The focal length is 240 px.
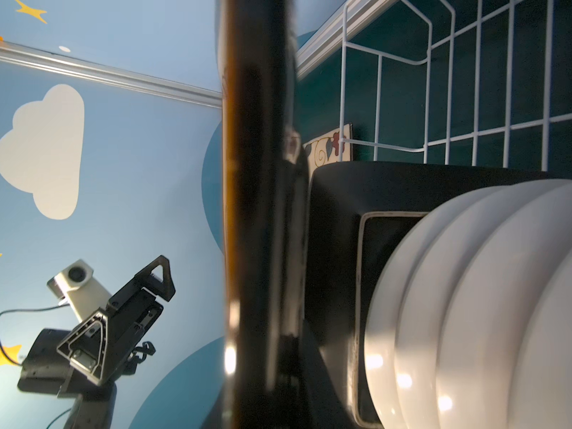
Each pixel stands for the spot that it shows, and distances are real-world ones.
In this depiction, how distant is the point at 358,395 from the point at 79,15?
67.2cm

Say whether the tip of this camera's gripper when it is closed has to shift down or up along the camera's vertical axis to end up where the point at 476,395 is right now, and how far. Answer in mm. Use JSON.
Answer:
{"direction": "down", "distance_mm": 32}

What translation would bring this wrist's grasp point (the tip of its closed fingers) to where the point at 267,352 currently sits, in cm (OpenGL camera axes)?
(0.4, 1.6, 4.5)

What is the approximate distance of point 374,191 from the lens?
17.4 centimetres

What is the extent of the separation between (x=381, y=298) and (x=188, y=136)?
27.59 inches

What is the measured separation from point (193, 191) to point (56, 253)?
365mm

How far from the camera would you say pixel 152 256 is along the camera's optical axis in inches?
26.72

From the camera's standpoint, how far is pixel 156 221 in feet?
2.215

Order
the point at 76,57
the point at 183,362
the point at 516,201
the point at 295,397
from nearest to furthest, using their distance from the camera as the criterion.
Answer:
the point at 295,397, the point at 516,201, the point at 76,57, the point at 183,362

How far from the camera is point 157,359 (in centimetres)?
70.7

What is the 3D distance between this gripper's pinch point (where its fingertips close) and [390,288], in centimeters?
9.6

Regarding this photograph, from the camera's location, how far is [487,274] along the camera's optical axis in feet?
0.410

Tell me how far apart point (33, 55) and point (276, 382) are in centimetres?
83.1

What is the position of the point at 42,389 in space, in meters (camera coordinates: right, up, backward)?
(-0.325, -0.218, -0.315)

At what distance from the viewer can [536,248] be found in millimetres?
118

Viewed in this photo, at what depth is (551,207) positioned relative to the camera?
126mm

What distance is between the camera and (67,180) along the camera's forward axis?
569 mm

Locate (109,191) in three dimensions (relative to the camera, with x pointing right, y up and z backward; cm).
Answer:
(-47.9, 5.8, -61.4)

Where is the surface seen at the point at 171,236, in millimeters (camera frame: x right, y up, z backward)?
(-342, -58, -699)

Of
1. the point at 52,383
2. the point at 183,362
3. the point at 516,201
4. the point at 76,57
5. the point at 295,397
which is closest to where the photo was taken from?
the point at 295,397

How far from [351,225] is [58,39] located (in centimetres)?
71.4

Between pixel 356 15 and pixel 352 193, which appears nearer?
pixel 352 193

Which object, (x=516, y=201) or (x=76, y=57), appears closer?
(x=516, y=201)

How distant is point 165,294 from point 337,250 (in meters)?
0.310

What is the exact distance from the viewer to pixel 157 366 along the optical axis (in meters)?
0.709

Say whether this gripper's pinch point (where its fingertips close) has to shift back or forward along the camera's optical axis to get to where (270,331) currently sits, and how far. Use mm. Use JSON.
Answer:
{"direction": "back", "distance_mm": 45}

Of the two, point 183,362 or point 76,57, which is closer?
point 76,57
